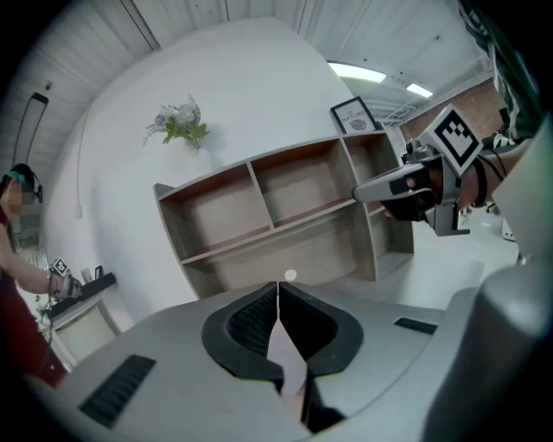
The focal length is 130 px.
From where the picture was taken, the surface at (257, 230) is about 445 mm away.
The range from the camera to the plant @ (181, 124) is 307 mm.
The surface at (232, 229) sits 480 mm from the camera.
The surface at (320, 286) has a depth from the camera of 508 mm.
Looking through the camera, the surface at (294, 248) is about 506 mm away.
